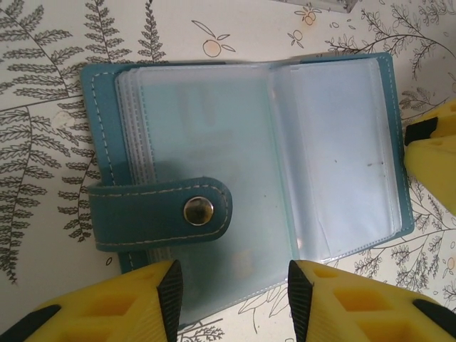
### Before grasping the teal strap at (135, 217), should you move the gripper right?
No

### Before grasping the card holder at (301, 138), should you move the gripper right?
Yes

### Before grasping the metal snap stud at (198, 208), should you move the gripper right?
No

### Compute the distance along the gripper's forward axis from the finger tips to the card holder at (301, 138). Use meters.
Approximately 0.052 meters

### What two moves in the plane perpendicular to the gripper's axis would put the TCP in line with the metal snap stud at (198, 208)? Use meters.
Left by 0.012 meters / up by 0.022 meters

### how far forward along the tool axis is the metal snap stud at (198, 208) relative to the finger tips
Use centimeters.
Approximately 0.6 centimeters

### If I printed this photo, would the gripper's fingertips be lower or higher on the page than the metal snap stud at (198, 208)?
Lower

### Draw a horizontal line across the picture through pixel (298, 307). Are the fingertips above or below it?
Above

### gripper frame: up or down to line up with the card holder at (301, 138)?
Up

